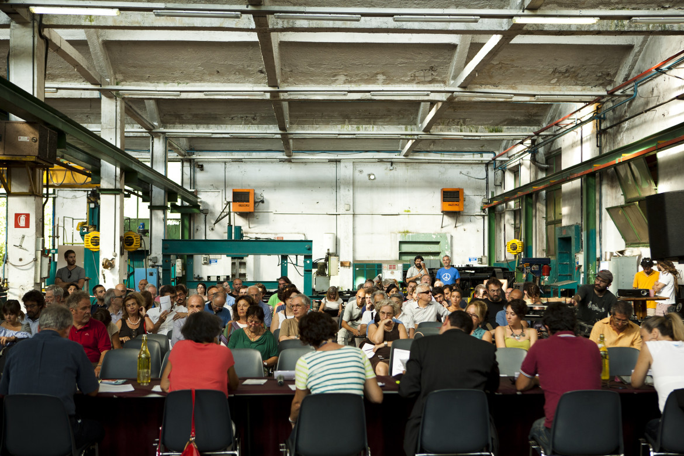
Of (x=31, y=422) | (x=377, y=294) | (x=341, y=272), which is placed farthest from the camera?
(x=341, y=272)

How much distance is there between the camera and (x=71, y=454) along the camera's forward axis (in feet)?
10.3

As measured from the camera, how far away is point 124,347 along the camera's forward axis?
5.13 m

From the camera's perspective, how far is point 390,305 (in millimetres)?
5418

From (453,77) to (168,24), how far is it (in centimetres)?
513

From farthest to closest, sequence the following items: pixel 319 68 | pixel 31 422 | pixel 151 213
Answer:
pixel 151 213
pixel 319 68
pixel 31 422

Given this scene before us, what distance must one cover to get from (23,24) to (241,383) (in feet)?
19.9

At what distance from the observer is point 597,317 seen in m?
6.34

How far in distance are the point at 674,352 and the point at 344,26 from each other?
5.65 metres

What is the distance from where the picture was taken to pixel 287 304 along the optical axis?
6.41 m

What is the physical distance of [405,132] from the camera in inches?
530

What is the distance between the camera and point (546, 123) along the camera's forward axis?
1387 cm

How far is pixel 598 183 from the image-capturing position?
1116 cm

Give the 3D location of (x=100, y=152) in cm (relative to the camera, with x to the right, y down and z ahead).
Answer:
(-386, -121, 884)

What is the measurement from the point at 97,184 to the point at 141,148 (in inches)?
176

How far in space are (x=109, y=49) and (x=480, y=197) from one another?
11.6 m

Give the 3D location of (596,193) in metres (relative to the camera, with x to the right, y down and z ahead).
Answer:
(5.16, -0.69, 11.21)

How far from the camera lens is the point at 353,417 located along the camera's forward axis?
3.04m

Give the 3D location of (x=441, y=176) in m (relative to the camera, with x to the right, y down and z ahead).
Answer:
(3.12, -1.60, 17.34)

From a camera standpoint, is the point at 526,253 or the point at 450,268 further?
the point at 526,253

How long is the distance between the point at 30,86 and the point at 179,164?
10.0 m

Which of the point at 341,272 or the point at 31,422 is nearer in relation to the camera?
the point at 31,422

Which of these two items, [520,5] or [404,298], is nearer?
[520,5]
